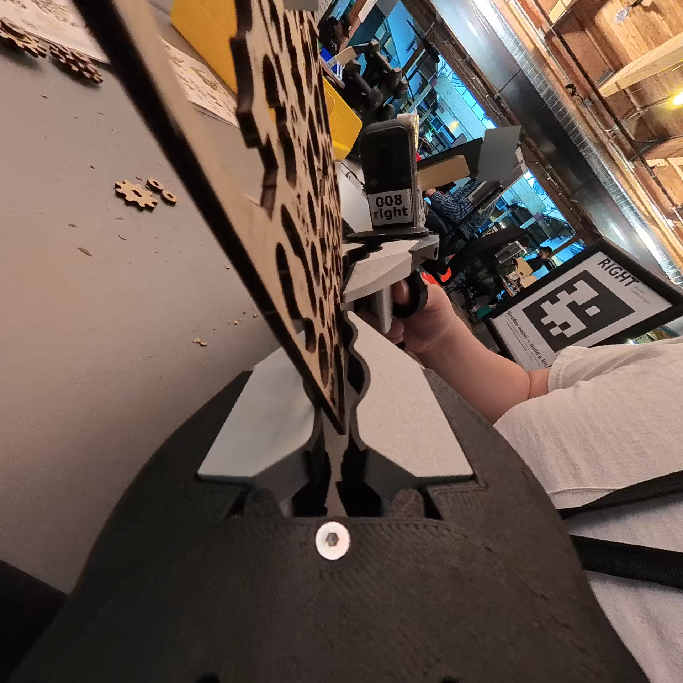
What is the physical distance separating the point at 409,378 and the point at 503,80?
675.0cm

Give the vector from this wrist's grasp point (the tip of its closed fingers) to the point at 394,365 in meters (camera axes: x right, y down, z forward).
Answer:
(0.019, 0.023, -0.055)

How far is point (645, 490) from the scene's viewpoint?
17.0 centimetres

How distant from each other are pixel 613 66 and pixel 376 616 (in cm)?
657.8

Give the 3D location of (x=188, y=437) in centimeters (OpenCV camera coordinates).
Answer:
(-3.9, 2.4, 7.3)

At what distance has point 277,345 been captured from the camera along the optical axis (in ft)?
0.644

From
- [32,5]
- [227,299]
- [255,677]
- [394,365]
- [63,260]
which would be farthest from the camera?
[32,5]

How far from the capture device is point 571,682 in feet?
0.120

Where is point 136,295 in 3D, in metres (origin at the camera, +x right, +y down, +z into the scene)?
(-0.104, -0.023, 0.146)

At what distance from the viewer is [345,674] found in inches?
1.47

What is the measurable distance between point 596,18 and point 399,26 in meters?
2.928

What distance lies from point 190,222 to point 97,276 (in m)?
0.089

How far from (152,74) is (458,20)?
6923 millimetres

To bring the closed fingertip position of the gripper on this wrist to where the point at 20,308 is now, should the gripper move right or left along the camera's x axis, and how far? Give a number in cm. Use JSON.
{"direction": "left", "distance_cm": 12.3}

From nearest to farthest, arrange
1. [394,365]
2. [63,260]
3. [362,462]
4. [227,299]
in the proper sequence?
[362,462] < [394,365] < [63,260] < [227,299]

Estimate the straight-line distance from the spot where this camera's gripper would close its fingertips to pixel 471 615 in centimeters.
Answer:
12.5

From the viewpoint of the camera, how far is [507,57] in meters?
4.469

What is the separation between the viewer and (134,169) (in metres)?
0.199

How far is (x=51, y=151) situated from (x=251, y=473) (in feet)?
0.715

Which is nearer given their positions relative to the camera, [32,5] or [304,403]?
[304,403]

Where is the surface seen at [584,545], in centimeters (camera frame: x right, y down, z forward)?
(14.5, 12.2, 17.1)

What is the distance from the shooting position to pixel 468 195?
5.324ft

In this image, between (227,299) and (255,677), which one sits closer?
(255,677)

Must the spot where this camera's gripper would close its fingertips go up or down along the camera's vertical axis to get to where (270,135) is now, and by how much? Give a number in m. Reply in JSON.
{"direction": "up", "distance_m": 0.025}

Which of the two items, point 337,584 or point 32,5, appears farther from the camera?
point 32,5

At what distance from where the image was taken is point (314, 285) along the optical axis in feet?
0.264

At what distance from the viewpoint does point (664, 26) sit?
3167 mm
